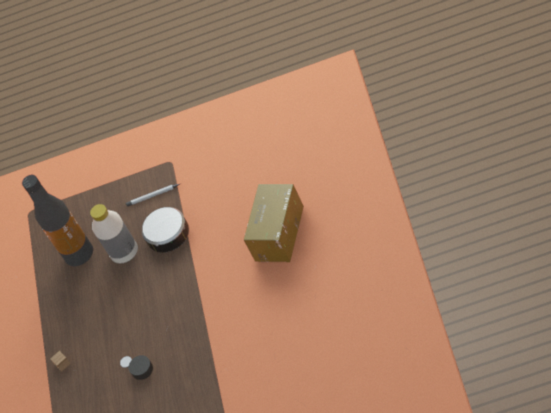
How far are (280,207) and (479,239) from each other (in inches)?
38.06

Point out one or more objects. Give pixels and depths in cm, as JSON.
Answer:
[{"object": "bottle", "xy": [58, 224], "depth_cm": 295.3}, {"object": "pen", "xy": [151, 194], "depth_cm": 309.2}]

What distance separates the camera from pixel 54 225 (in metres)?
2.952

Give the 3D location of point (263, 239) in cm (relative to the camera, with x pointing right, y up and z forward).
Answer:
(-2.1, -5.9, 286.6)

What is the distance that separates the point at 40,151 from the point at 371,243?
1.671m

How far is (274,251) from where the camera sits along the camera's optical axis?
2890 mm

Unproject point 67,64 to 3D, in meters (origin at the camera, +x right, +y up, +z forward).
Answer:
(-0.579, 0.394, 4.501)

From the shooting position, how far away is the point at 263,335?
2832 millimetres

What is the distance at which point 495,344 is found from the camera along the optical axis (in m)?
3.564

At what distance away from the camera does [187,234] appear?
118.36 inches

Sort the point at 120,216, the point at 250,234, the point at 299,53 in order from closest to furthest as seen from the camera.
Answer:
the point at 250,234 < the point at 120,216 < the point at 299,53

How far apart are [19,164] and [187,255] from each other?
4.754 ft

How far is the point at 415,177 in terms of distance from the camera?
3906mm

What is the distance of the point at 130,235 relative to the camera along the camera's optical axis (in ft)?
9.862

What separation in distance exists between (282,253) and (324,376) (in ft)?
0.853

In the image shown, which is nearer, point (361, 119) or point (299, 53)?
point (361, 119)

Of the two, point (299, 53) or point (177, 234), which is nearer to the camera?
point (177, 234)

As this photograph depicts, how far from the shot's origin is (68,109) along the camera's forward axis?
173.01 inches
